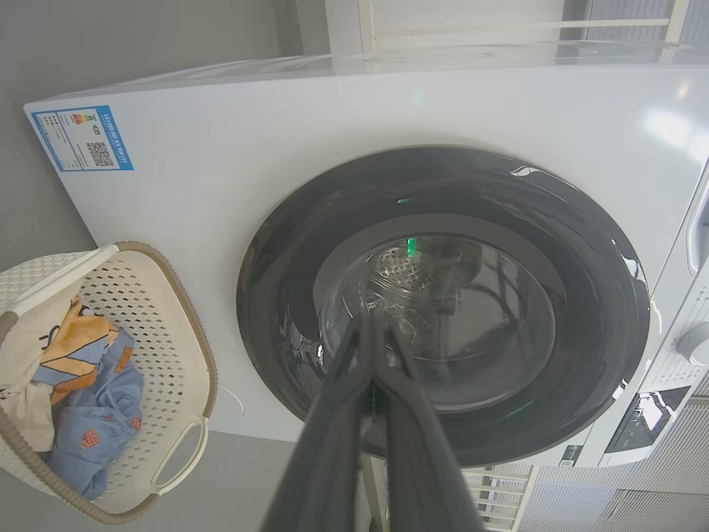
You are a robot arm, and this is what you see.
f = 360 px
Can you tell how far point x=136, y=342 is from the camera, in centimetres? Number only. 51.5
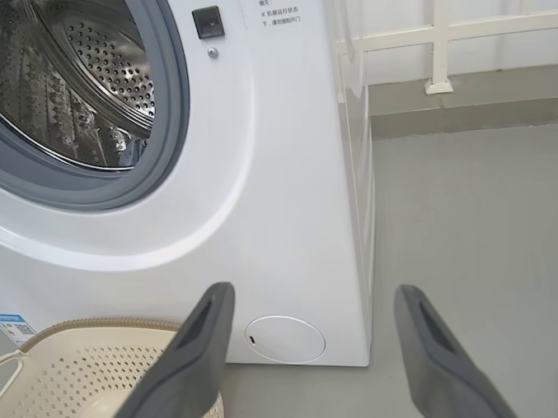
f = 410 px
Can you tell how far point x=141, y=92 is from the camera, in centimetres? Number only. 65.1
